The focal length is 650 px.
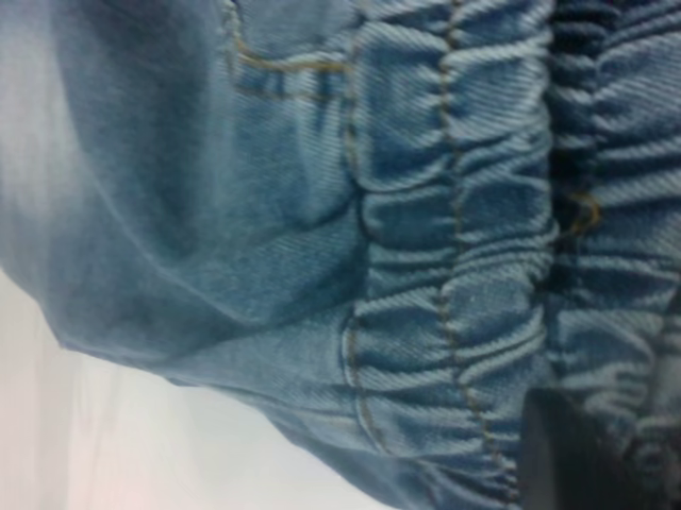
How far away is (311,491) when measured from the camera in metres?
0.264

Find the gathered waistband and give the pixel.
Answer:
(457, 267)

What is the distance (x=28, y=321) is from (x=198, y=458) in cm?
23.0

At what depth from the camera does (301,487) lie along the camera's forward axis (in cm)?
26.9

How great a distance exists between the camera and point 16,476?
0.514 m

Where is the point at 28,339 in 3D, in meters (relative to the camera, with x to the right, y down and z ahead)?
(-0.229, 0.059, 0.487)

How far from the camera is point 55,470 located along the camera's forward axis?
1.481 feet

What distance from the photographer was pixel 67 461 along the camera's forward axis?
0.436 metres

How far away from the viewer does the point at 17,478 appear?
1.678ft

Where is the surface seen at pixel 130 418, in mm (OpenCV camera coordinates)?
(-119, 91, 378)

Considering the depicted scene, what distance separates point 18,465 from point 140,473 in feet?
0.653

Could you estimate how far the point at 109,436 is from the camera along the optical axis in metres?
0.396

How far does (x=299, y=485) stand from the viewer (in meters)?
0.270
